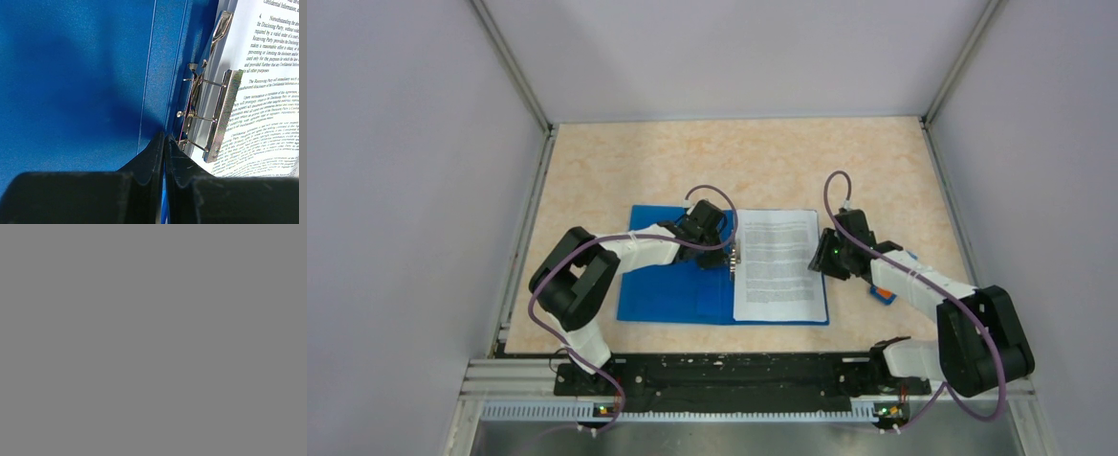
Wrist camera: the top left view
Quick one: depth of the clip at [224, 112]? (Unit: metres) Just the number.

0.128

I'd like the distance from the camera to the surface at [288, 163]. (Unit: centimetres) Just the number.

23.7

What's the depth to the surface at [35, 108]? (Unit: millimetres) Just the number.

109

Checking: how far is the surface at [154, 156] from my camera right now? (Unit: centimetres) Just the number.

9.7

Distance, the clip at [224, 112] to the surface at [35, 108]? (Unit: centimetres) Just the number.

11.0

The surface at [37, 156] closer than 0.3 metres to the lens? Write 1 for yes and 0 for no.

1

